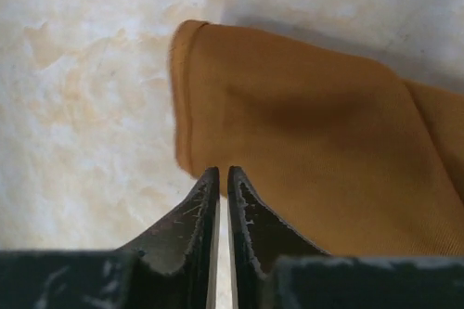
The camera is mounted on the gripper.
| the cloth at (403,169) distance (gripper tips) (millimetres) | 64 |
